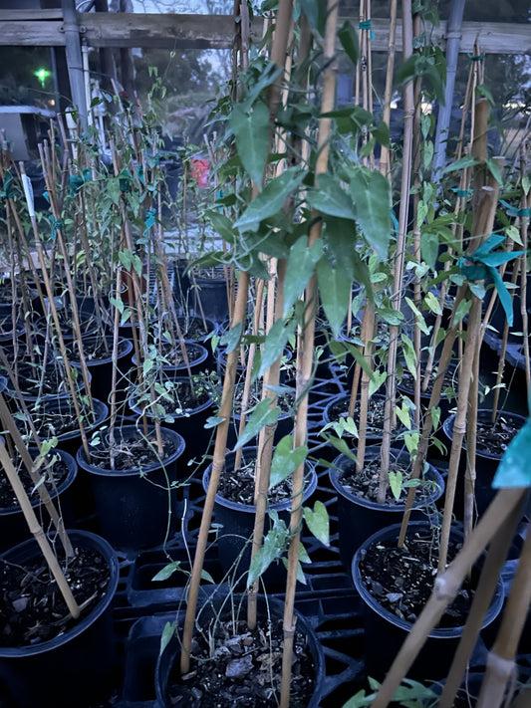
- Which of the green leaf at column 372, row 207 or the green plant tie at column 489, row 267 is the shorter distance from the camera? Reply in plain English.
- Of the green leaf at column 372, row 207 and the green plant tie at column 489, row 267, the shallower in depth is the green leaf.
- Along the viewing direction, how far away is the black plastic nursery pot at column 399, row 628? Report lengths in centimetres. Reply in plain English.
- The z-distance from the camera to the black plastic nursery pot at column 399, row 628 is 70.9 centimetres.
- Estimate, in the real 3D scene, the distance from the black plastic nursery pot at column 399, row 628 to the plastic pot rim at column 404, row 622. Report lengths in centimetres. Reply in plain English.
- From the black plastic nursery pot at column 399, row 628 to the plastic pot rim at column 404, row 622 it is 1.0 centimetres.
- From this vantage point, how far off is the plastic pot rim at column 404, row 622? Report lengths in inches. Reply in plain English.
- Seen from the camera, the plastic pot rim at column 404, row 622 lies at a depth of 27.8 inches.
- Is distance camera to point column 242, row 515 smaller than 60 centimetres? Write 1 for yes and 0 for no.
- 0
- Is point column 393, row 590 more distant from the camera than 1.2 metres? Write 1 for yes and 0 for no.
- 0
